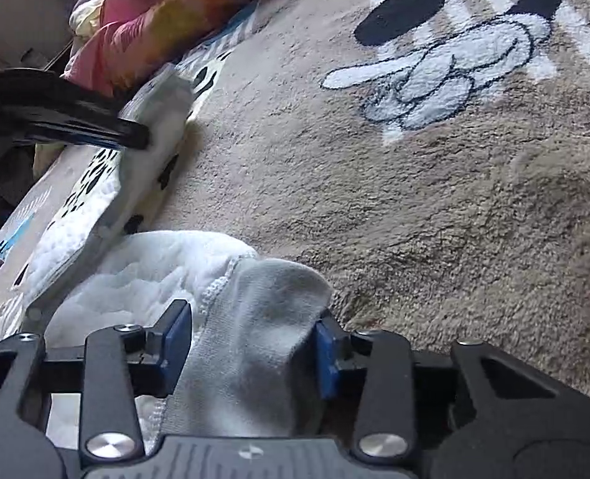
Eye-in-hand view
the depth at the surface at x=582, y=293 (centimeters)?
Approximately 9.8 cm.

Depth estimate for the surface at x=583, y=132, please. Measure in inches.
Approximately 4.9 in.

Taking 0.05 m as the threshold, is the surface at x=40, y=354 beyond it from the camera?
yes

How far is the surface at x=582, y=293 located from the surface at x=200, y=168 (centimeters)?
The distance is about 25.7 cm.

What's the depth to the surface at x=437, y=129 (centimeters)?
17.3 cm.

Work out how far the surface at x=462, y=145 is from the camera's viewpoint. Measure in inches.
The surface at x=462, y=145 sits about 6.2 in away.

